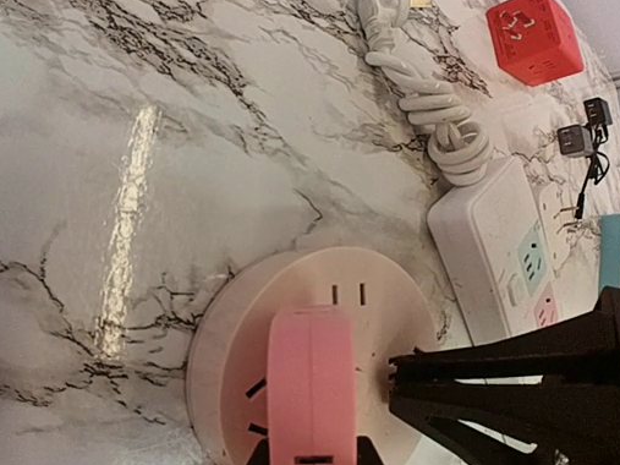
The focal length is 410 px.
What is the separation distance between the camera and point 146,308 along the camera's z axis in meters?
0.128

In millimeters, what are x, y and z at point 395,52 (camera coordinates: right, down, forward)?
(49, -103, 218)

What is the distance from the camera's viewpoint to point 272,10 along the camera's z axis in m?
0.171

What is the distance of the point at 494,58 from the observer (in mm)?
295

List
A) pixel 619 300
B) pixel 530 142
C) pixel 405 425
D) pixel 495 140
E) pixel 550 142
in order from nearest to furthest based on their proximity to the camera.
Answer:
pixel 619 300 → pixel 405 425 → pixel 495 140 → pixel 530 142 → pixel 550 142

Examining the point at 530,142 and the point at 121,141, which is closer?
the point at 121,141

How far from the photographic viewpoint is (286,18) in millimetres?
175

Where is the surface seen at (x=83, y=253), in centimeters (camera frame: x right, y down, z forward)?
(-7.2, 0.7, 11.8)

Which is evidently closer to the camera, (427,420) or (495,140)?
(427,420)

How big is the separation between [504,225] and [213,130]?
0.157m

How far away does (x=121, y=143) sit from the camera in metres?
0.129

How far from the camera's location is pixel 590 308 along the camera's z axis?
377mm

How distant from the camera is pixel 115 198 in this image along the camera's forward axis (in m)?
0.126

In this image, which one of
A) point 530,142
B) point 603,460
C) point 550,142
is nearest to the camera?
point 603,460

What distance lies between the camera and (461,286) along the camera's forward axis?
8.44 inches

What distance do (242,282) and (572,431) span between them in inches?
4.43

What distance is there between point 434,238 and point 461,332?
0.199 ft

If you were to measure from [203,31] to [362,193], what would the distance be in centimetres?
10.1

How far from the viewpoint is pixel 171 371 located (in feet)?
0.428

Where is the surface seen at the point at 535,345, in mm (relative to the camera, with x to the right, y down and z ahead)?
(76, 38, 121)

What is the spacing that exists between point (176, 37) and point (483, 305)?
0.645 ft

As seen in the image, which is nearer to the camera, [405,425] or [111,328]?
[111,328]

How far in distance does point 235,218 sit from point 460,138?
132mm
